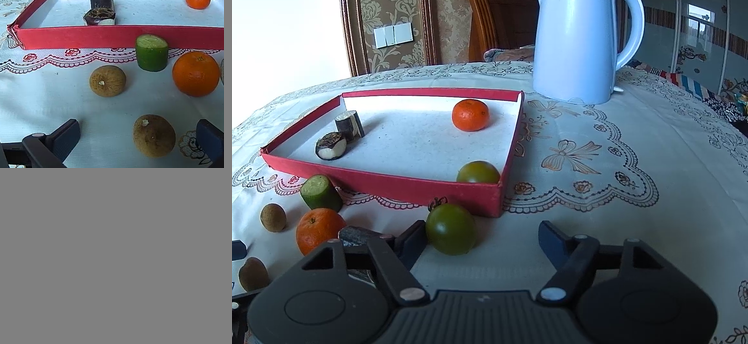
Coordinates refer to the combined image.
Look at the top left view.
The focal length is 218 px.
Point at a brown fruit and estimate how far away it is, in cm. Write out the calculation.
Position in the image: (153, 135)
Edges: (132, 136), (175, 136)
Apparent size = 175 - 132 = 43 px
True size ≈ 2.9 cm
Distance = focal length * true size / apparent size = 218 * 2.9 / 43 = 14.7 cm
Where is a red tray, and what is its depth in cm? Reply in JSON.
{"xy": [112, 37], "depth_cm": 23.6}
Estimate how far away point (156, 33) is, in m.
0.235
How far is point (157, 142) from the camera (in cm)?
13.4
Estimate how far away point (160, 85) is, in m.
0.205
